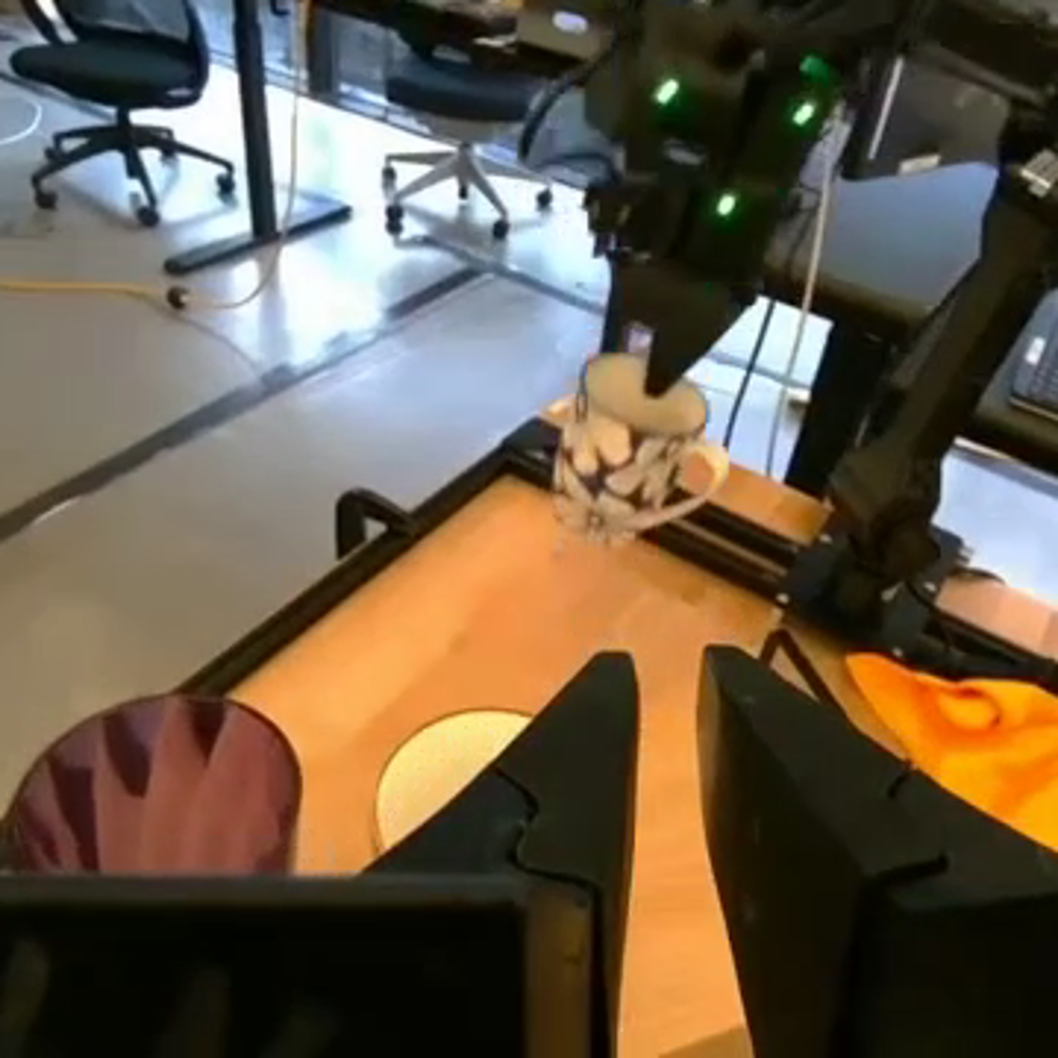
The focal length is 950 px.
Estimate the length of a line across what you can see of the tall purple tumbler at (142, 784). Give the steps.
Actual size ≈ 8.8 cm
Edges: (22, 784), (301, 784)
Size in pixels = 301 − 22 = 279 px
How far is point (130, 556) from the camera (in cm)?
198.6
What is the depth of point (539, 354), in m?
2.882
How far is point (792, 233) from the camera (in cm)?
115.3
